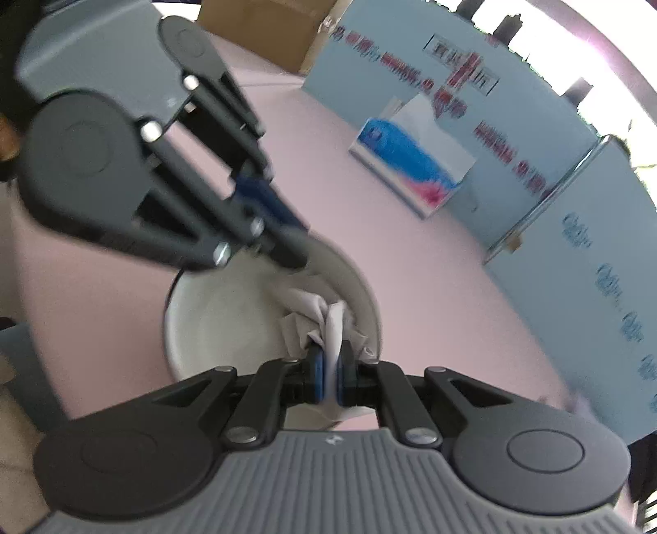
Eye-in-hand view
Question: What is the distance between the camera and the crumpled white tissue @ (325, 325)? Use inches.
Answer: 5 in.

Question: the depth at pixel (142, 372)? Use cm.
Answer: 15 cm.

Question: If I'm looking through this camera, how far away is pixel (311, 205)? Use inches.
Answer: 12 in.

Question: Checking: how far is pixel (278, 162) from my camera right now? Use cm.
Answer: 33 cm.

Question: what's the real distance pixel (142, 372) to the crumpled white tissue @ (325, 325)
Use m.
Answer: 0.11 m.

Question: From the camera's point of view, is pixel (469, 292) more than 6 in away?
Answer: Yes.

